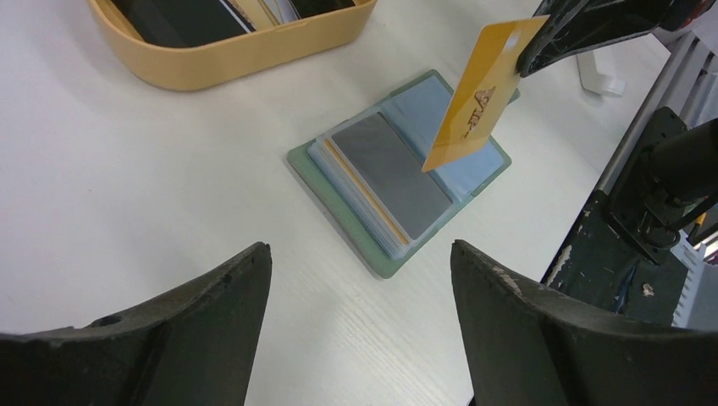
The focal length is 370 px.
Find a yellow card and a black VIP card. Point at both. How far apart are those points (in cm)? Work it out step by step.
Yellow card: at (489, 79), depth ≈ 18.0 cm
Black VIP card: at (175, 23), depth ≈ 22.7 cm
Difference across the image ≈ 18.7 cm
Depth difference = 22.7 - 18.0 = 4.7 cm
Straight-line distance = √(difference across the image² + depth difference²) = √(18.7² + 4.7²) = 19.3 cm
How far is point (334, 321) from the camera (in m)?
0.218
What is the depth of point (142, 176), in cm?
20.7
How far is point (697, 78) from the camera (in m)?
0.473
